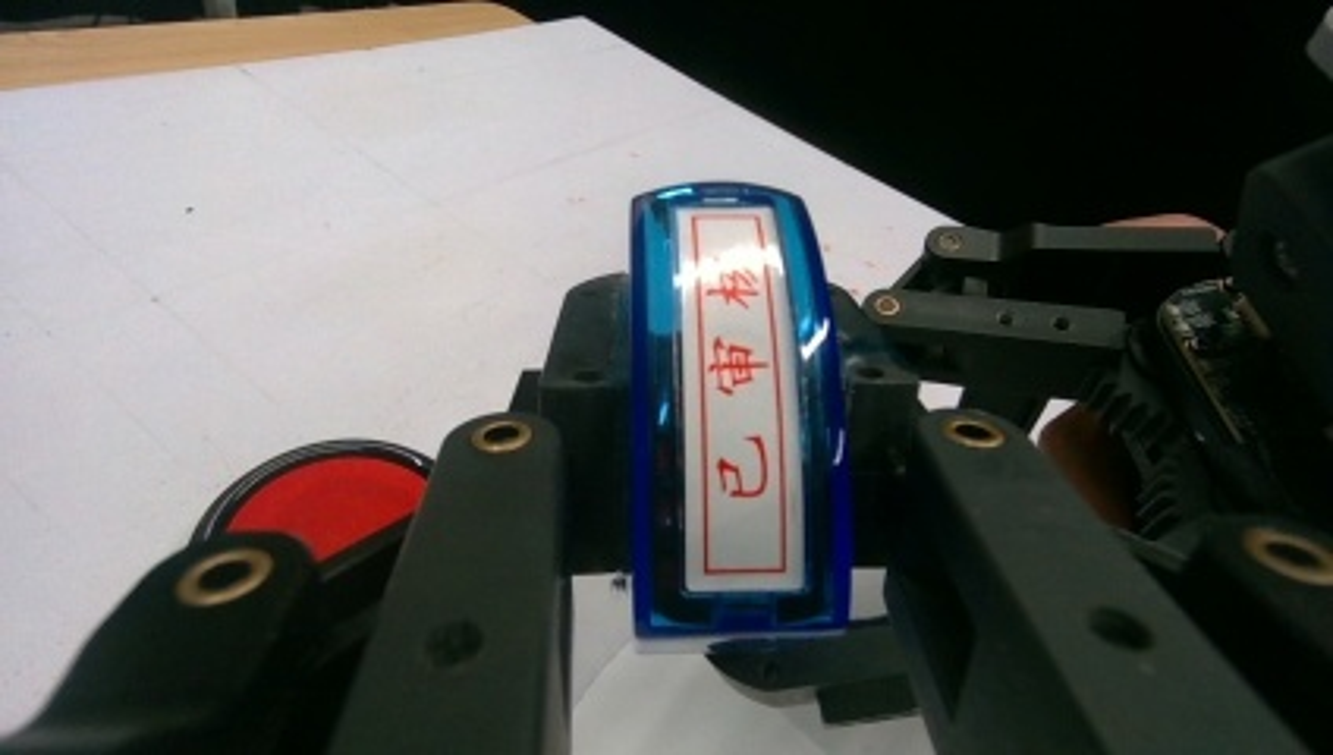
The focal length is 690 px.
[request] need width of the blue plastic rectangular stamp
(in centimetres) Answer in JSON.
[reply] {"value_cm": 2.5}
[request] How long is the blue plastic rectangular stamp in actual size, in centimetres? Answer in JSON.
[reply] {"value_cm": 5.9}
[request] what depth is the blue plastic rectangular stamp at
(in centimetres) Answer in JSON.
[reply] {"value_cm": 7.9}
